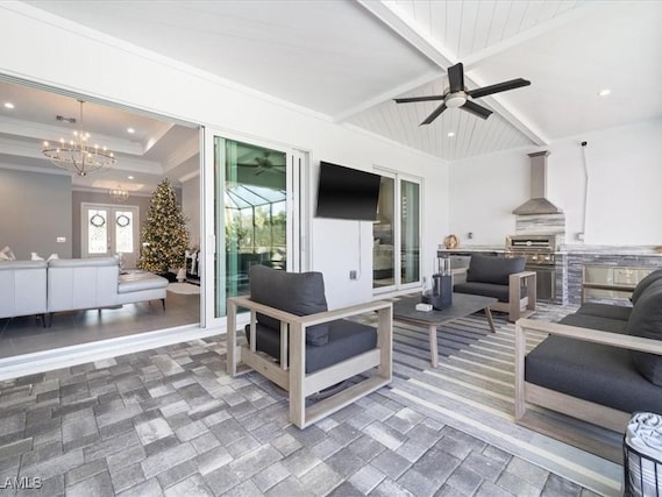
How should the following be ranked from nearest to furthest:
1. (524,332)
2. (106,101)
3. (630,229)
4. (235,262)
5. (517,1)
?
(524,332), (517,1), (106,101), (235,262), (630,229)

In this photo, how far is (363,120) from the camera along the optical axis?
4870 mm

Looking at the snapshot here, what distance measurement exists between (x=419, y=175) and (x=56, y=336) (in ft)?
20.7

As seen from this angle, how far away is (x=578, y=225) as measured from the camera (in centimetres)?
546

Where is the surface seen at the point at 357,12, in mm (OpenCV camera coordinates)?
(219, -1933, 2502)

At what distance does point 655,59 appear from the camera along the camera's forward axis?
317cm

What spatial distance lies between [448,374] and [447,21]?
9.72 ft

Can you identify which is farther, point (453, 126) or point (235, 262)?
point (453, 126)

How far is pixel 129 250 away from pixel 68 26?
8.81 metres

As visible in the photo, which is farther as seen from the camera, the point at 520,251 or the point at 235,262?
the point at 520,251

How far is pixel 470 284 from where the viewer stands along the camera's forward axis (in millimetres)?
4457

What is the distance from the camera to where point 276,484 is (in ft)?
4.57

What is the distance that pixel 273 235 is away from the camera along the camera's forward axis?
13.9ft

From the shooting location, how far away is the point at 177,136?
5684 millimetres

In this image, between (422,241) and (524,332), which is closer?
(524,332)

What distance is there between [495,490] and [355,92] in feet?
13.3

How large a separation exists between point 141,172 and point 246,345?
7.01 metres

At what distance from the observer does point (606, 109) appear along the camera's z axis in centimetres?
440

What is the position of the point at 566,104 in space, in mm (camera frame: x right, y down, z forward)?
(3259, -2001, 4211)

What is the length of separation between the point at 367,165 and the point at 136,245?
28.4 ft

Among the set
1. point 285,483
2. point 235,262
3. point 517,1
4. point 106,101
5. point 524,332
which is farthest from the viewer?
point 235,262

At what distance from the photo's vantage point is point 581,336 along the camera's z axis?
1561 millimetres

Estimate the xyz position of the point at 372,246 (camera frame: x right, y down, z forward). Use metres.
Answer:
(0.77, -0.04, 5.61)
